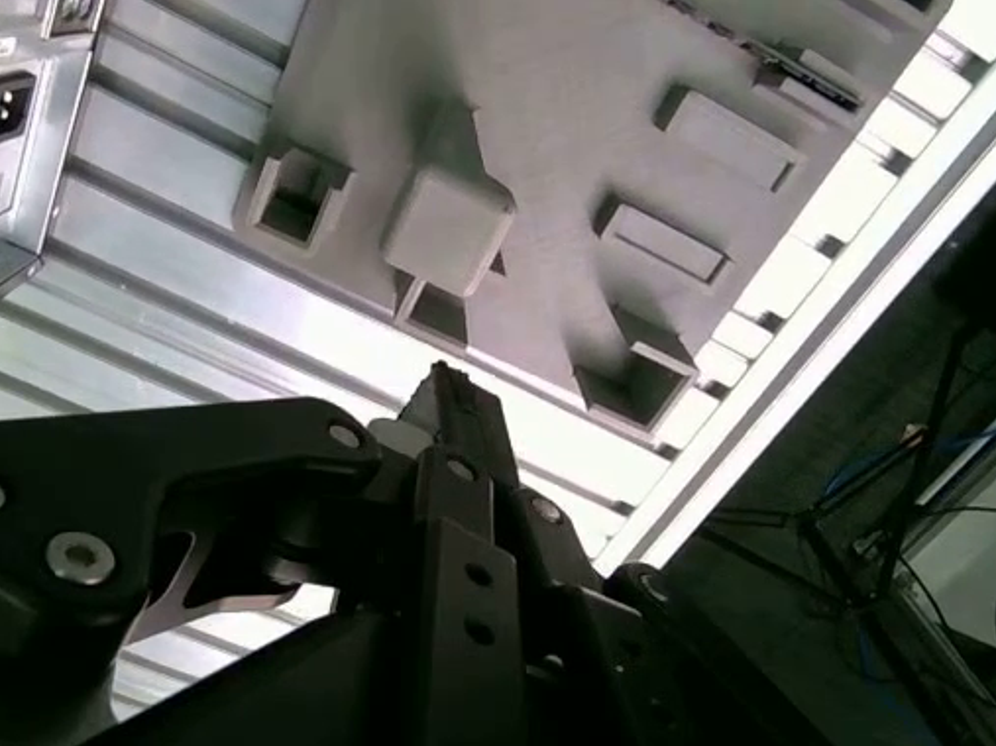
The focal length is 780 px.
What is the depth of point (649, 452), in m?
0.40
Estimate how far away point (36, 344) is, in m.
0.38
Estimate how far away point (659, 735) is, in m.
0.08
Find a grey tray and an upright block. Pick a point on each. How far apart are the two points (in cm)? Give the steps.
Grey tray: pixel (558, 97), depth ≈ 30.7 cm
Upright block: pixel (444, 214), depth ≈ 19.7 cm
Offset in the image plane ≈ 9.8 cm
Depth offset = 30.7 - 19.7 = 11.0 cm
Distance = √(offset in the image plane² + depth offset²) = √(9.8² + 11.0²) = 14.7 cm
